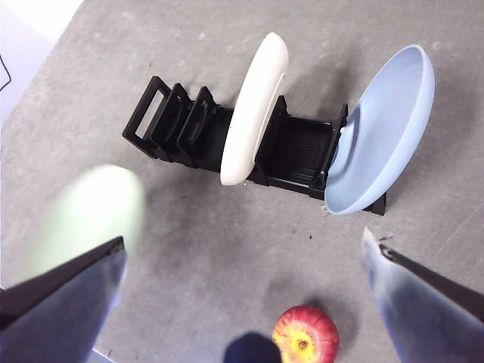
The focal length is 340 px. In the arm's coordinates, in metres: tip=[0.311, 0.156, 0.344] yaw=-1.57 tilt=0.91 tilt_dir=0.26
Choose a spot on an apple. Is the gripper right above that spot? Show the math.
Apple: pixel (305, 335)
Going straight down, the gripper lands at: (329, 327)
Offset right in the image ~ 0.027 m (measured in the arm's xy plane; from this camera angle, the point appears left of the landing spot)
Offset up in the image ~ -0.036 m
Image right, in the arm's axes = (cos(yaw), sin(yaw)) = (cos(-1.57), sin(-1.57)) = (0.001, -1.000)
Image up, in the arm's axes = (-sin(yaw), cos(yaw)) = (1.000, 0.001)
Move = offset right * image right + offset up * image up = 0.027 * (0.001, -1.000) + (-0.036) * (1.000, 0.001) = (-0.036, -0.027) m
Target = tip + move = (0.311, 0.156) + (-0.036, -0.027) = (0.275, 0.129) m
Length of the move = sqrt((-0.036)**2 + (-0.027)**2) = 0.045 m
Lined up (within 0.02 m)? 0.045 >= 0.02, so no
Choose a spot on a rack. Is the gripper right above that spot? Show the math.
Rack: pixel (295, 151)
Going straight down, the gripper lands at: (329, 327)
Offset right in the image ~ -0.023 m
Offset up in the image ~ 0.240 m
Image right, in the arm's axes = (cos(yaw), sin(yaw)) = (cos(-1.57), sin(-1.57)) = (0.001, -1.000)
Image up, in the arm's axes = (-sin(yaw), cos(yaw)) = (1.000, 0.001)
Move = offset right * image right + offset up * image up = -0.023 * (0.001, -1.000) + 0.240 * (1.000, 0.001) = (0.240, 0.023) m
Target = tip + move = (0.311, 0.156) + (0.240, 0.023) = (0.551, 0.179) m
Length of the move = sqrt(0.240**2 + 0.023**2) = 0.241 m
Lined up (within 0.02 m)? 0.241 >= 0.02, so no
